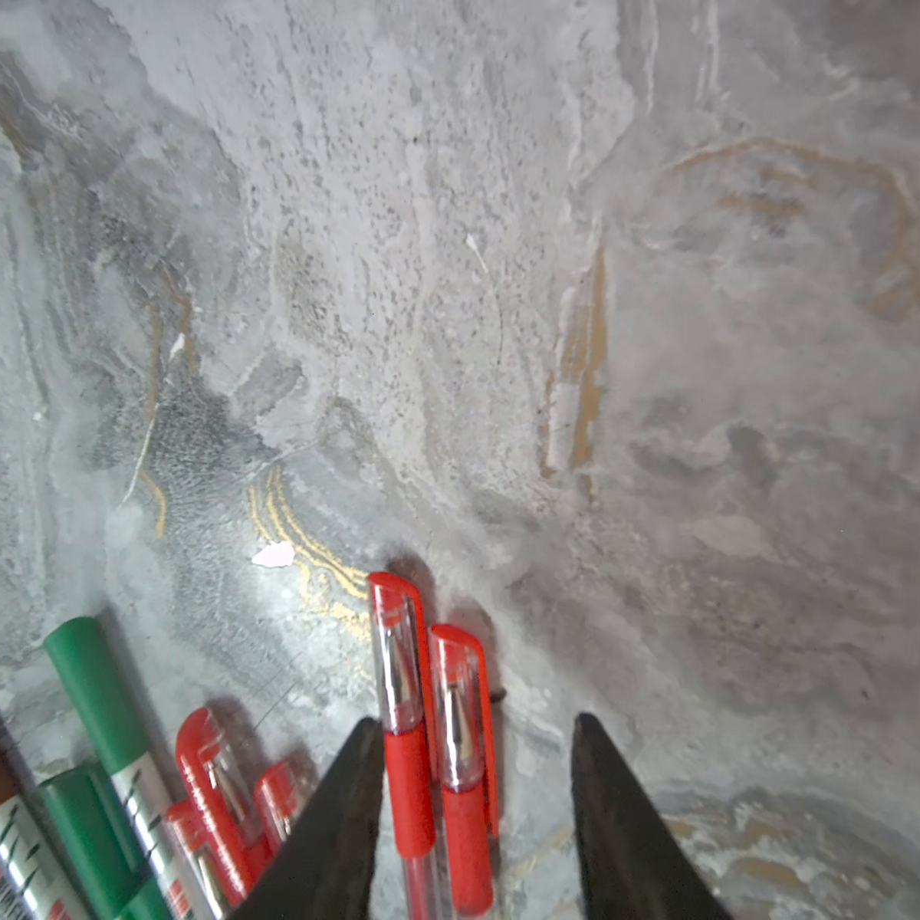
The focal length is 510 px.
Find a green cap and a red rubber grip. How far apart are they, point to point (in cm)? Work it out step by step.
Green cap: at (78, 653), depth ≈ 14.4 cm
Red rubber grip: at (405, 749), depth ≈ 12.5 cm
Difference across the image ≈ 9.6 cm
Depth difference = 14.4 - 12.5 = 1.9 cm
Total distance = sqrt(difference across the image^2 + depth difference^2) = sqrt(9.6^2 + 1.9^2) = 9.8 cm
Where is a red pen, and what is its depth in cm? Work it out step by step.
Pixel: (400, 640)
Opposite edges: (394, 576), (419, 855)
Apparent size = sqrt((419 - 394)^2 + (855 - 576)^2) = 280 px
True size ≈ 6.7 cm
Distance = focal length * true size / apparent size = 510 * 6.7 / 280 = 12.2 cm
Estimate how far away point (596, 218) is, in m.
0.117
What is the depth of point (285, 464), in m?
0.137
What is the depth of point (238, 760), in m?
0.145
